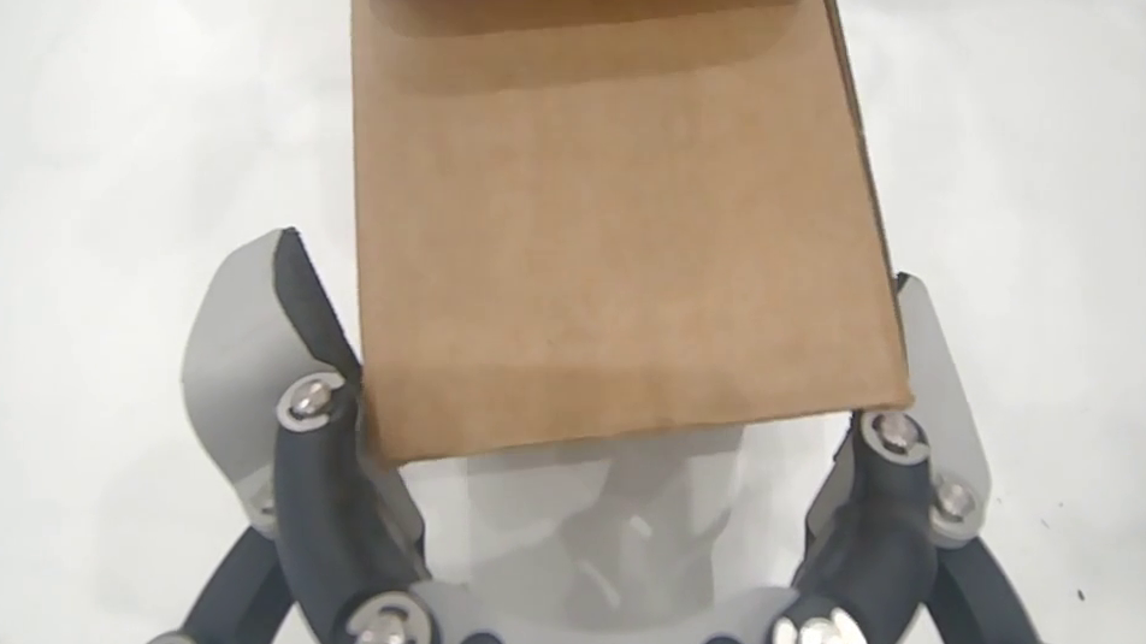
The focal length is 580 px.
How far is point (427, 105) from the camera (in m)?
0.098
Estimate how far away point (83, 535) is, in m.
0.136
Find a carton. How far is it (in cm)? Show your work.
Pixel: (616, 217)
Edges: (355, 211), (868, 154)
Span in the image = √((868 - 355)² + (211 - 154)²) = 516 px
True span ≈ 8.6 cm
Depth = focal length × true span / span in the image = 580 × 8.6 / 516 = 9.7 cm
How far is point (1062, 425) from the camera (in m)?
0.164
